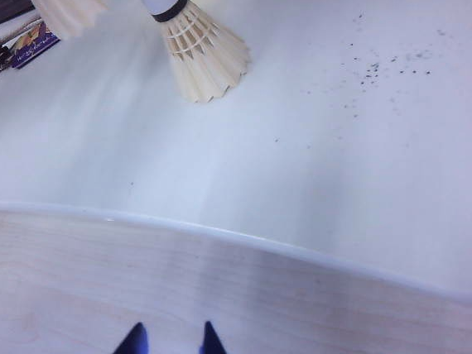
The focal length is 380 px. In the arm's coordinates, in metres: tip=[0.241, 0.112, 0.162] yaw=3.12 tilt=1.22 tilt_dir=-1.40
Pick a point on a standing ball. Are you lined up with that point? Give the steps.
Standing ball: at (199, 50)
Going straight down, the gripper lands: below the picture
Error right in the picture ≈ -0.029 m
Error up in the picture ≈ 0.192 m
Picture right, in the arm's axes = (cos(yaw), sin(yaw)) = (cos(3.12), sin(3.12)) = (-1.000, 0.022)
Picture up, in the arm's axes = (-sin(yaw), cos(yaw)) = (-0.022, -1.000)
Move = error right × picture right + error up × picture up = -0.029 × (-1.000, 0.022) + 0.192 × (-0.022, -1.000) = (0.025, -0.193) m
Goal = tip + move = (0.241, 0.112) + (0.025, -0.193) = (0.266, -0.081) m
Length of the move = √(0.025² + (-0.193)²) = 0.195 m
Lined up (within 0.02 m)? 0.195 ≥ 0.02, so no
